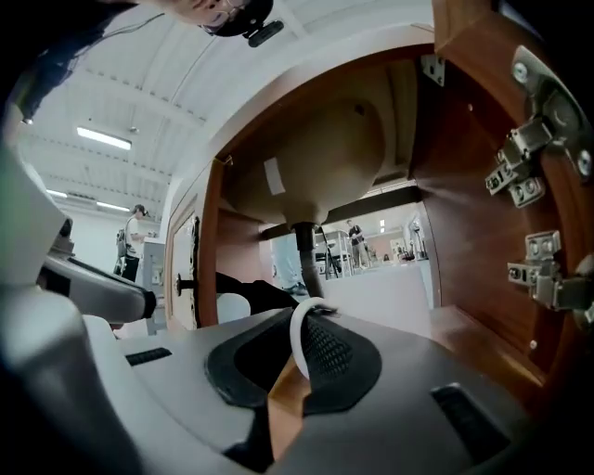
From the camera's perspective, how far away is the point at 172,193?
2293 millimetres

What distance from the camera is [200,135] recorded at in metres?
1.608

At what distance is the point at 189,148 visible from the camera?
5.911 feet

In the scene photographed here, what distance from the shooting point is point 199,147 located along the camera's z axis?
177.6cm
